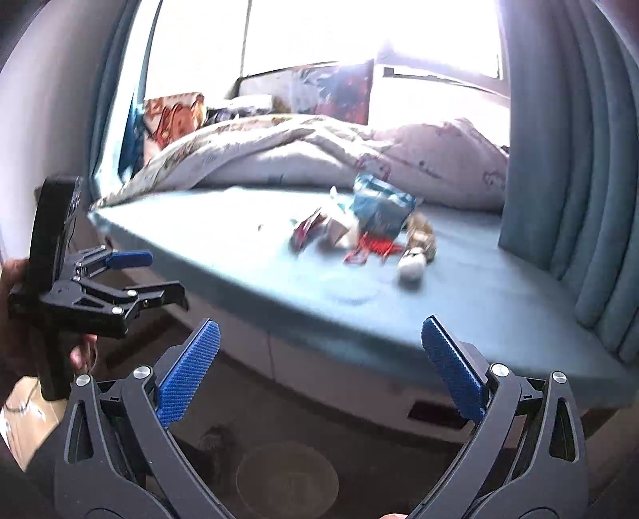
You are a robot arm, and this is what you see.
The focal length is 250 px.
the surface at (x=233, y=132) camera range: 28 in
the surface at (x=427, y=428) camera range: 9 in
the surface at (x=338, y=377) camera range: 10 in
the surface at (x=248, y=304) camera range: 10 in
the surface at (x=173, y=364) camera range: 3 in
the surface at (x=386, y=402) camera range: 10 in
